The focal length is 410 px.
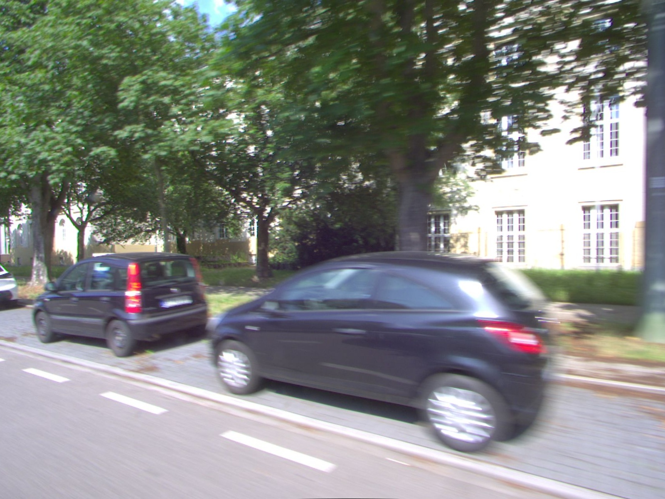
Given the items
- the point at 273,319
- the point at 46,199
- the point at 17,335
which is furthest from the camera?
the point at 46,199

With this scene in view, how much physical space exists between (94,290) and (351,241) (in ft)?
56.3

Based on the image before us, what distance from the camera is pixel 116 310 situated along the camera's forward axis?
621cm

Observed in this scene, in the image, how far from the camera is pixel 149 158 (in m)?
9.67

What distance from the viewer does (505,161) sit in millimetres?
7169

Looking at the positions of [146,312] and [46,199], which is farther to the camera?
[46,199]

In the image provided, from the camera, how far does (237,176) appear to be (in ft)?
50.1

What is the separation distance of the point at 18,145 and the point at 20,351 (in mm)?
4741

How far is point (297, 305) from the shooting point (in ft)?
14.6

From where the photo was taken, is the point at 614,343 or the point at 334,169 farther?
the point at 334,169

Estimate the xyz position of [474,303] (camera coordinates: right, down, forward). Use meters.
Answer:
(1.11, 0.41, 3.14)

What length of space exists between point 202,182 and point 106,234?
63.4ft

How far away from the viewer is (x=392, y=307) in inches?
148

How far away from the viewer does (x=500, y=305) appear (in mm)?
3117

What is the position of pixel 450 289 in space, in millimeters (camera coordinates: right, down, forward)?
(942, 303, 3209)

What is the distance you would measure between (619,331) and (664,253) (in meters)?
1.46

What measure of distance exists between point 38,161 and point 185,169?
26.3ft

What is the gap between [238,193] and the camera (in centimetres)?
1914

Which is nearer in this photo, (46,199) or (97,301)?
(97,301)

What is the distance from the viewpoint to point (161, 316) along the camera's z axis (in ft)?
20.8

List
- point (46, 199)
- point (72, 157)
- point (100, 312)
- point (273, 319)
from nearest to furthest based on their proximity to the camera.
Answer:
1. point (273, 319)
2. point (100, 312)
3. point (72, 157)
4. point (46, 199)

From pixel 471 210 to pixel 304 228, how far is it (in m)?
8.96

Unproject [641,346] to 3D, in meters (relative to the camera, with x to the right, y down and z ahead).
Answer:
(4.31, 1.29, 5.51)
